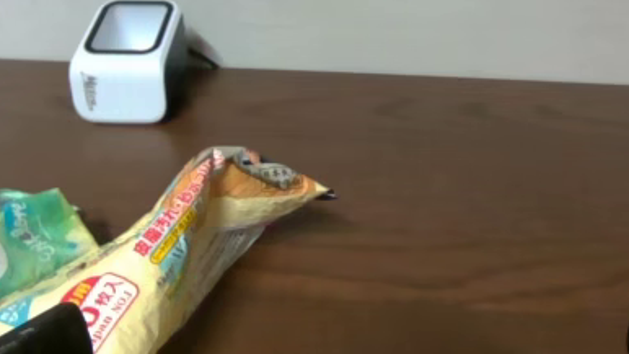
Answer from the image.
To approach the teal packet located at 7,238 from its side facing toward the gripper, should you come in from the right or left, in the camera's view?
(A) left (B) right
Answer: B
Assuming they are the same real size, which would fill less of this camera's frame, the teal packet located at 7,238 or the white barcode scanner located at 131,54?
(A) the teal packet (B) the white barcode scanner
Answer: B
If both were identical tools, which would look larger to this wrist camera, the white barcode scanner located at 131,54 or the teal packet located at 7,238?
(A) the white barcode scanner (B) the teal packet
Answer: B
